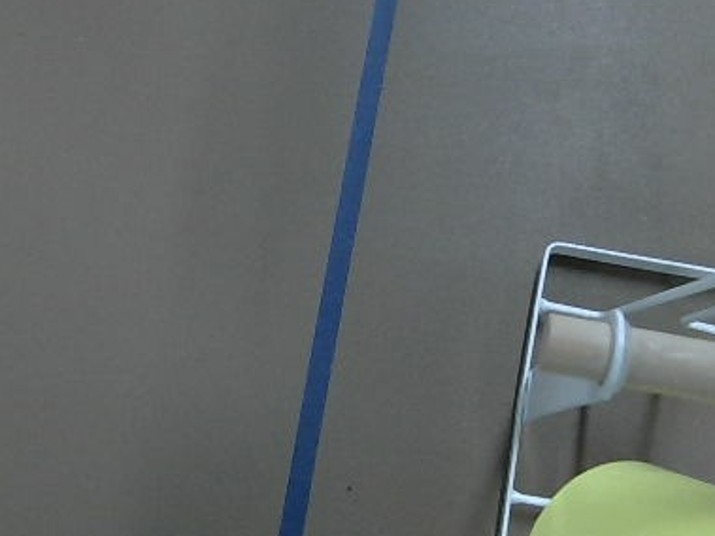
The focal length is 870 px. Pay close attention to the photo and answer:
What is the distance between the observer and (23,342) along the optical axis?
0.38m

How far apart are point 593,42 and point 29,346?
0.926ft

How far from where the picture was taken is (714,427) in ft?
1.14

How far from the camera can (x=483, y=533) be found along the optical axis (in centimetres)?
34.8

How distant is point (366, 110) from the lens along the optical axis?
392 millimetres

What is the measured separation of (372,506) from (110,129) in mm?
205

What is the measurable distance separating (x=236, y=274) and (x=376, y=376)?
7.5 cm

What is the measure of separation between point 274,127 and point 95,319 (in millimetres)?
116

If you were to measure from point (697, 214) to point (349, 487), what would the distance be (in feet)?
0.61

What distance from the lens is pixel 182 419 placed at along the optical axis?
368mm

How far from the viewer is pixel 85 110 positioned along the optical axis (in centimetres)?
40.3

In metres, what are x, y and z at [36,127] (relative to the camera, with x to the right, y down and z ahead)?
(-0.147, -0.065, 0.403)

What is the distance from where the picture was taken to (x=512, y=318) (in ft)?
1.20

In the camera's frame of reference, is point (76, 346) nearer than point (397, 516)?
No

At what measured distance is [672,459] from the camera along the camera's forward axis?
34.7 cm

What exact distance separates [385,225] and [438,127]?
0.05m

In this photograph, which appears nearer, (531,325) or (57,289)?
(531,325)

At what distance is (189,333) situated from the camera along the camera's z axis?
37.6 centimetres

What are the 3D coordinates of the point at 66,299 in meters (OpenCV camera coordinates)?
(-0.128, 0.014, 0.384)

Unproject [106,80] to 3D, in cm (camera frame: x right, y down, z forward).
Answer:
(-11.6, -8.7, 40.6)
